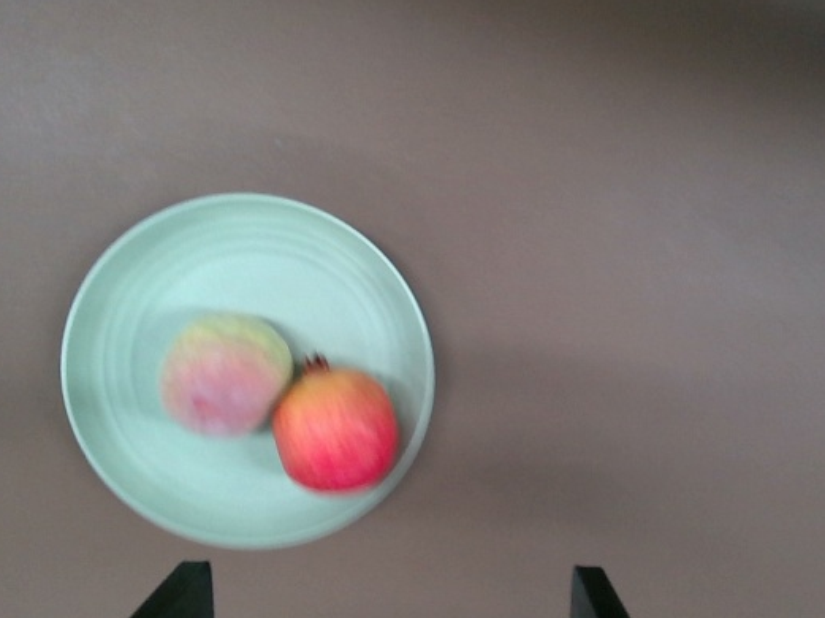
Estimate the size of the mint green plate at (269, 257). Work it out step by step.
True size ≈ 22.8 cm
Opposite edges: (60, 370), (433, 370)
Apparent size = 433 - 60 = 373 px
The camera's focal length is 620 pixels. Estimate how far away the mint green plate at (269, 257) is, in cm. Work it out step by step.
Depth = focal length × true size / apparent size = 620 × 22.8 / 373 = 37.9 cm
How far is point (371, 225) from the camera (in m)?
0.404
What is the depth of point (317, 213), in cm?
37.1
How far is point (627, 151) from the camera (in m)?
0.420
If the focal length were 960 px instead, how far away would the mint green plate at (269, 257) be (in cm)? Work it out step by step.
Depth = focal length × true size / apparent size = 960 × 22.8 / 373 = 58.7 cm
